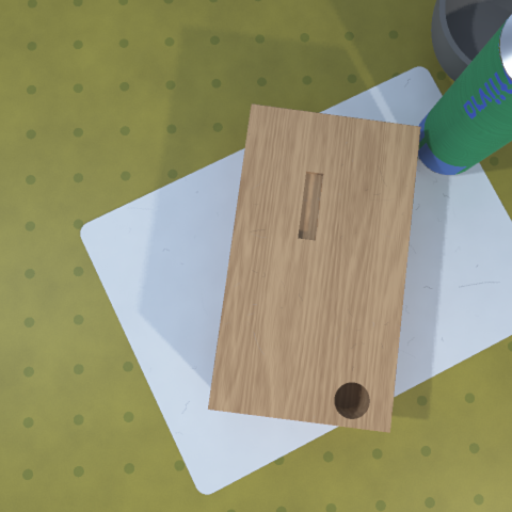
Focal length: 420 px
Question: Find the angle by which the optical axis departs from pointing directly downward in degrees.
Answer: 6

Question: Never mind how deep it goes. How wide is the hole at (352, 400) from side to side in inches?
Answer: 0.9

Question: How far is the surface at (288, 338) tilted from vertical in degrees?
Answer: 90

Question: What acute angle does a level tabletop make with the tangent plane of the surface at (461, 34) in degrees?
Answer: 0

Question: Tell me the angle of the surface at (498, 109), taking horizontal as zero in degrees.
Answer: 90

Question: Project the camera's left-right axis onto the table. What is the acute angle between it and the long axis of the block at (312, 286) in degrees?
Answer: 82

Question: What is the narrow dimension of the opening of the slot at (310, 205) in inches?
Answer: 0.5

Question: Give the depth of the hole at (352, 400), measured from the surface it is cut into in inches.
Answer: 1.0

